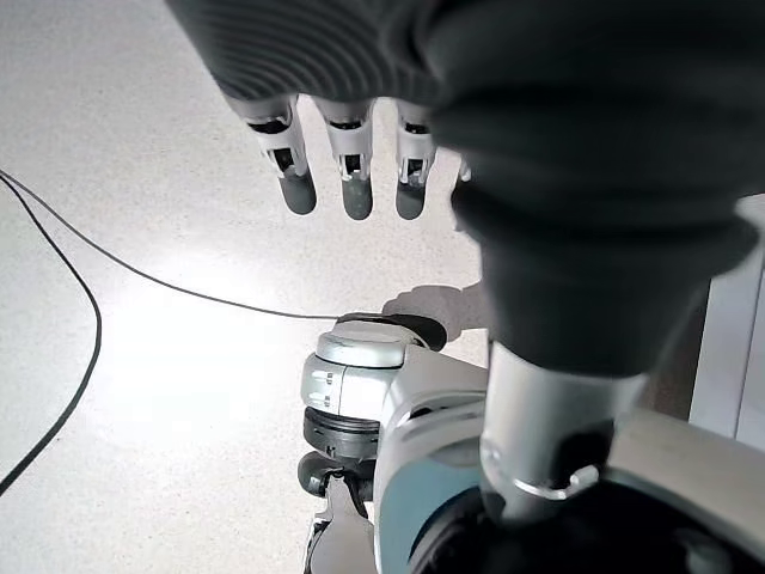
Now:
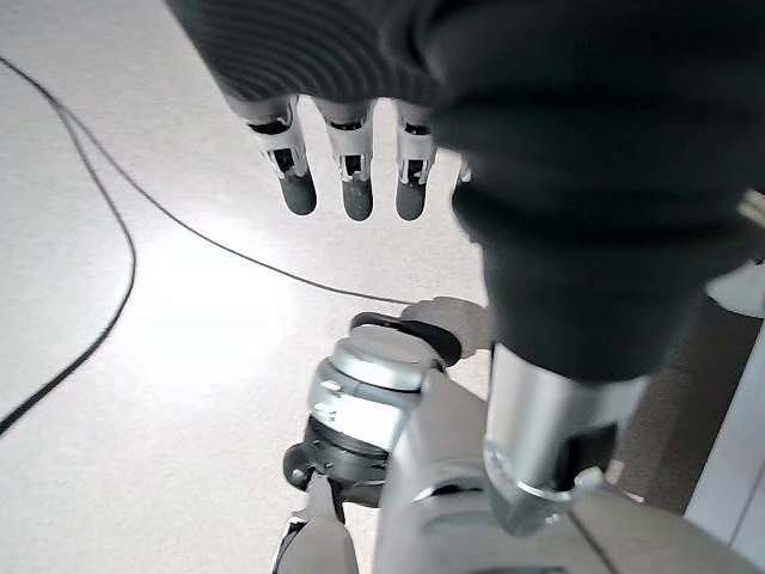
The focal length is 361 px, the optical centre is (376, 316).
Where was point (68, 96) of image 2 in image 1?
[16, 164]
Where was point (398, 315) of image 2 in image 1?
[380, 310]
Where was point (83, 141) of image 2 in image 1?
[34, 206]
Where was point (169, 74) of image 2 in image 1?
[111, 125]
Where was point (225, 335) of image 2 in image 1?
[215, 364]
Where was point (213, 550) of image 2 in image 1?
out of view
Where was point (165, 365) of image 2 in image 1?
[162, 406]
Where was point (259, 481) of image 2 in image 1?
[277, 499]
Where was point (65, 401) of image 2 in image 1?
[69, 461]
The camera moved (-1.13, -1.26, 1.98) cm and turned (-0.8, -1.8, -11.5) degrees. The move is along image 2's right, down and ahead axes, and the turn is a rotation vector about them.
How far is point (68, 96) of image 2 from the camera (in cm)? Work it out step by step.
Same point in image 1: (16, 164)
Lens distortion: small
Without the rotation = (16, 164) rotated by (0.8, 1.8, 11.5) degrees = (72, 96)
Disparity in x = 72 - 68 = 4 px, too small to triangulate
Depth ~ 59.2 cm
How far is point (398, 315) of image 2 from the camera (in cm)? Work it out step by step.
Same point in image 1: (380, 310)
Lens distortion: small
Without the rotation = (380, 310) rotated by (0.8, 1.8, 11.5) degrees = (393, 307)
Disparity in y = 307 - 315 = -8 px, too small to triangulate
Depth ~ 60.9 cm
